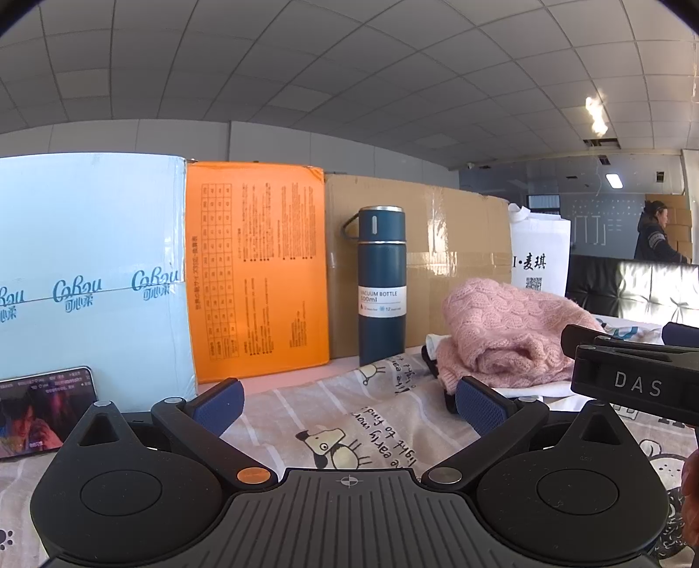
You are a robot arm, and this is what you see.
Q: Work out whether the point at x=275, y=237 or the point at x=145, y=531 is the more distant one.
A: The point at x=275, y=237
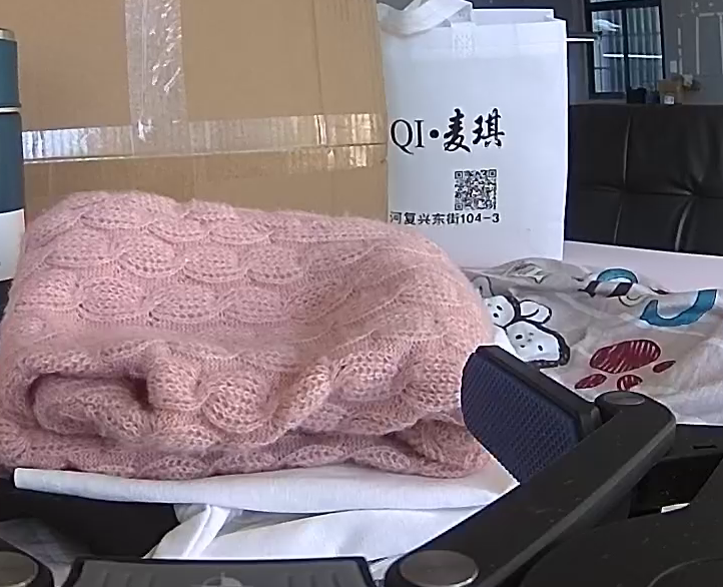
Q: Work out whether the point at x=134, y=13 or the point at x=586, y=86 is the more distant one.
A: The point at x=586, y=86
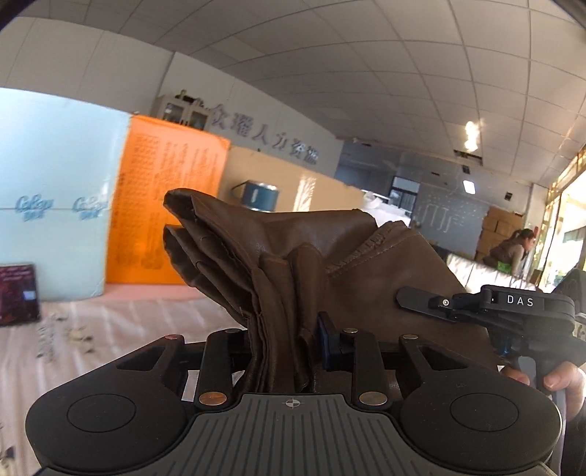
Q: Work out whether the point at x=512, y=176 or the point at x=471, y=101 is the more distant one.
A: The point at x=512, y=176
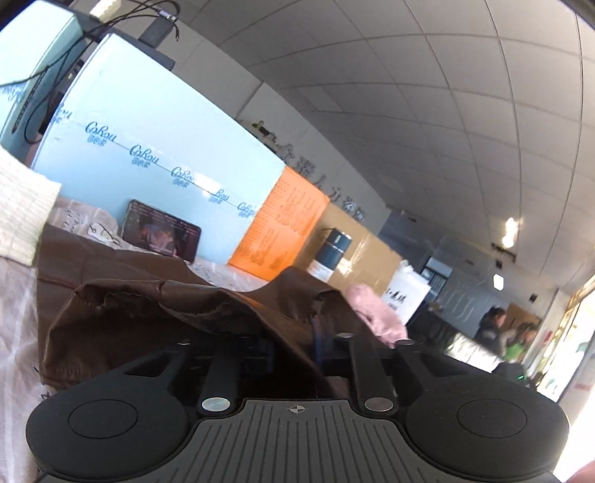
Q: Work out whether the point at x=366, y=144 or the point at x=415, y=234 is the more distant one.
A: The point at x=415, y=234
